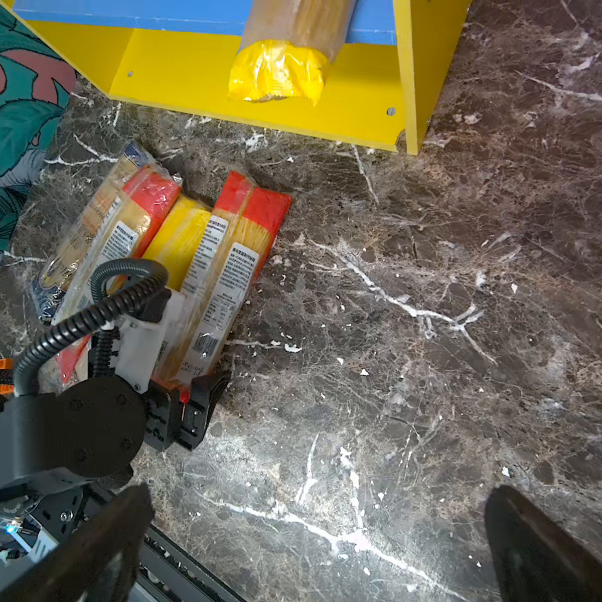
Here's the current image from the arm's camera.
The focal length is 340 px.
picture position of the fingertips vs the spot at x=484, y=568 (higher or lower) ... Higher.
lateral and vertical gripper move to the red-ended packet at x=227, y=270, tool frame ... Left: 10.7 centimetres, down: 5.2 centimetres.
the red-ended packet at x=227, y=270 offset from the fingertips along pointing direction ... 31.1 centimetres.
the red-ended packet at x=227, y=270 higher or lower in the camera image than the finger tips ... Higher.
